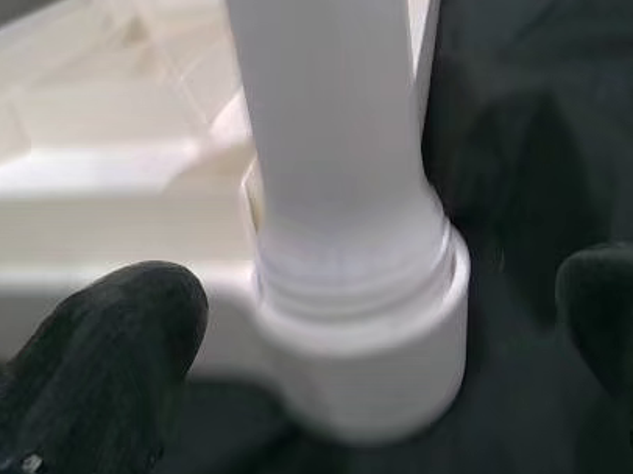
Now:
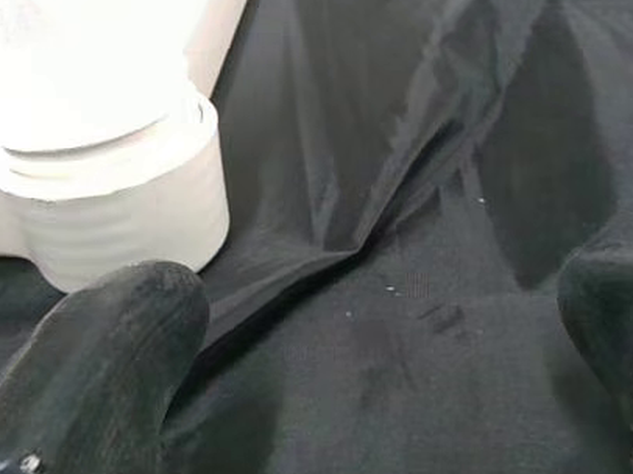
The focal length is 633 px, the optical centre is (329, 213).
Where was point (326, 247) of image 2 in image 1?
hidden
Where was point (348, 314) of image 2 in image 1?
hidden
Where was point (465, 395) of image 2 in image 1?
[496, 422]
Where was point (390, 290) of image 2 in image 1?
hidden
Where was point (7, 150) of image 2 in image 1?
moved
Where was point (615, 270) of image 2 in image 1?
on the gripper
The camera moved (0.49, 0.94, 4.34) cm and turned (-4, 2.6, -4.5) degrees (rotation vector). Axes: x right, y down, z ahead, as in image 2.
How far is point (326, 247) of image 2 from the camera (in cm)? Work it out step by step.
Match in image 1: hidden, so can't triangulate
Estimated depth ~ 17.1 cm
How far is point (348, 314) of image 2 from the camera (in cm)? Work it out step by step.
Match in image 1: hidden, so can't triangulate
Estimated depth ~ 15.0 cm
